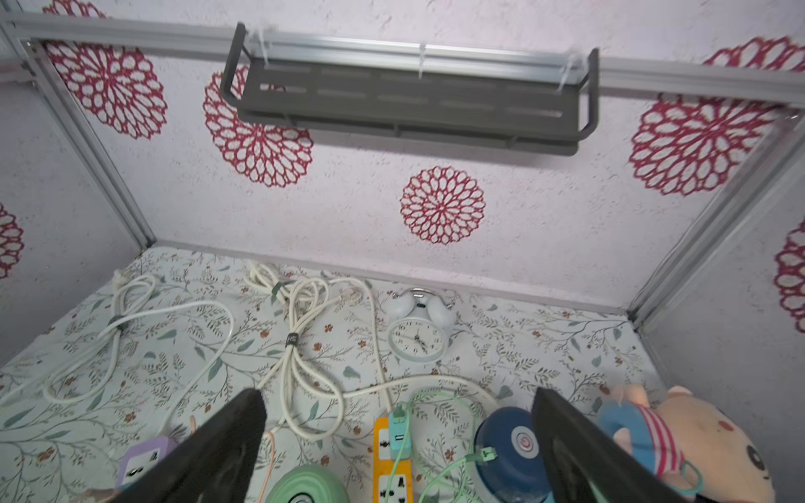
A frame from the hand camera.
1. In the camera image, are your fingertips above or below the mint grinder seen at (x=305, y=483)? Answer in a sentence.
The fingertips appear above the mint grinder seen at (x=305, y=483) in the camera image.
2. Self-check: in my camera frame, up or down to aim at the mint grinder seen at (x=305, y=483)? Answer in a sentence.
Per the wrist feed, pointing the jaws at the mint grinder seen at (x=305, y=483) needs a move down.
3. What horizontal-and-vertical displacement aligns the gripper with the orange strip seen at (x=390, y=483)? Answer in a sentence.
Centering the claw on the orange strip seen at (x=390, y=483) means moving it 0.5 in to the left and 12.6 in down.
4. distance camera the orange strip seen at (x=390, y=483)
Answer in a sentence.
The orange strip seen at (x=390, y=483) has a depth from the camera of 14.0 in.
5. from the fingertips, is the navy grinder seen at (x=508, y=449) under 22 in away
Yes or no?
Yes
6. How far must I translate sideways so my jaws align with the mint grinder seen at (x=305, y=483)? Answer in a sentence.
Measured sideways from the fingers, the position of the mint grinder seen at (x=305, y=483) is 3.8 in to the left.
